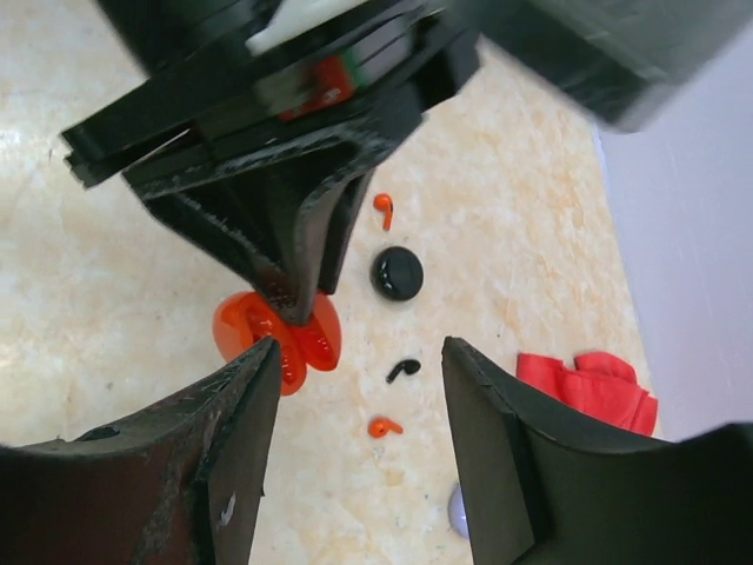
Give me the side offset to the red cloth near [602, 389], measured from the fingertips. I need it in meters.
About 0.246m to the right.
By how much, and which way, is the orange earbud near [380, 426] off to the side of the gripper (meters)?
0.007m to the right, roughly.
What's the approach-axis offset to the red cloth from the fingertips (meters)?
Approx. 0.149m.
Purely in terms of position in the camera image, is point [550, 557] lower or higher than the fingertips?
In the camera image, point [550, 557] appears lower than the fingertips.
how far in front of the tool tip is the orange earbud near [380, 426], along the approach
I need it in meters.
Roughly 0.070m.
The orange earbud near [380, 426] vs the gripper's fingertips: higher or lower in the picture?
The orange earbud near [380, 426] is lower in the picture.
